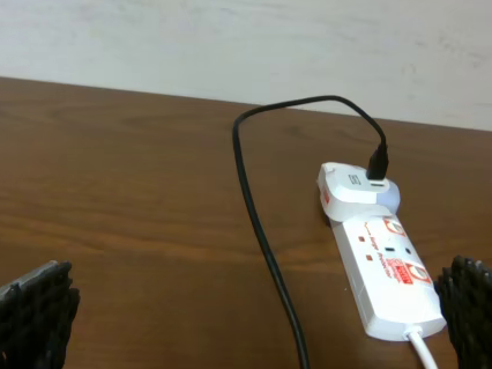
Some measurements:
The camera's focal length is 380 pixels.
To reach the black plug from the image centre, should the gripper move away from or towards the image's right edge? Answer in JSON.
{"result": "towards"}
In the camera image, does the white adapter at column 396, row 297 fail to be on the gripper's right? Answer in JSON.
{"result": "no"}
